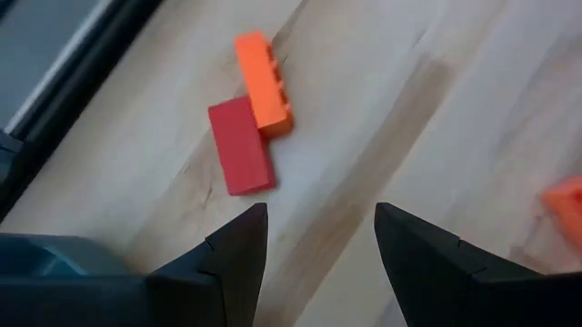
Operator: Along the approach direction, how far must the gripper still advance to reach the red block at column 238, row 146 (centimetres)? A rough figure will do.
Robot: The red block at column 238, row 146: 8 cm.
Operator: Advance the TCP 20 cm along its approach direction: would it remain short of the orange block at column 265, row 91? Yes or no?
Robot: No
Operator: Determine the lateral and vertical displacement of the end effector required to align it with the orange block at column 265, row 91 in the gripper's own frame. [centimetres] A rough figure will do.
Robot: 3 cm to the left and 4 cm up.
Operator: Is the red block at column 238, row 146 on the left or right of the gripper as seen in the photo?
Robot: Looks like left.
